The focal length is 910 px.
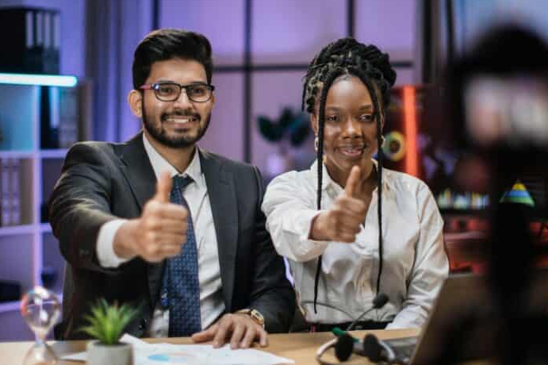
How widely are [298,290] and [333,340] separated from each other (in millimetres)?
364

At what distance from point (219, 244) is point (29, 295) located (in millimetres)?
665

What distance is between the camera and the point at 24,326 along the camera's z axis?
461 centimetres

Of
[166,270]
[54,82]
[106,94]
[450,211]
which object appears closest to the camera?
[166,270]

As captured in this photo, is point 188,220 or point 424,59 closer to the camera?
point 188,220

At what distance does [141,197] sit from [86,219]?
311 millimetres

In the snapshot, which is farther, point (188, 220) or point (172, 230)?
point (188, 220)

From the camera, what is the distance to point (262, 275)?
88.9 inches

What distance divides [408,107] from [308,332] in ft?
6.66

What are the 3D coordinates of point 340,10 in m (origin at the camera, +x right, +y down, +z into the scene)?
(0.41, -1.07, 5.63)

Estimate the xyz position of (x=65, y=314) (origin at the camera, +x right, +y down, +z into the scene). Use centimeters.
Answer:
(-50, 31, 217)

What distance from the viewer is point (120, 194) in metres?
2.16

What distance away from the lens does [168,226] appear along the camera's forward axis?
1610 mm

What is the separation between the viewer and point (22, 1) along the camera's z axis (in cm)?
530

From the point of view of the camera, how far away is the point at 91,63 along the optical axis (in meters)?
5.78

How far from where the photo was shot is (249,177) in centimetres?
235

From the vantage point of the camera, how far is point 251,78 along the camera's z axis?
5.94m

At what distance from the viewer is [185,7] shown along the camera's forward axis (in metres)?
6.14

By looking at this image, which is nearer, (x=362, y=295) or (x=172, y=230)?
(x=172, y=230)

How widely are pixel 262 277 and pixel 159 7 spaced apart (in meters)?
4.29

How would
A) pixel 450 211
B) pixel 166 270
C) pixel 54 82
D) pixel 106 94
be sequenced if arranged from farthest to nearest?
pixel 106 94, pixel 54 82, pixel 450 211, pixel 166 270

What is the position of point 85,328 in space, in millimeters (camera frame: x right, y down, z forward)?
(-327, 252, 1586)

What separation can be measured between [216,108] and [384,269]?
3.95 m
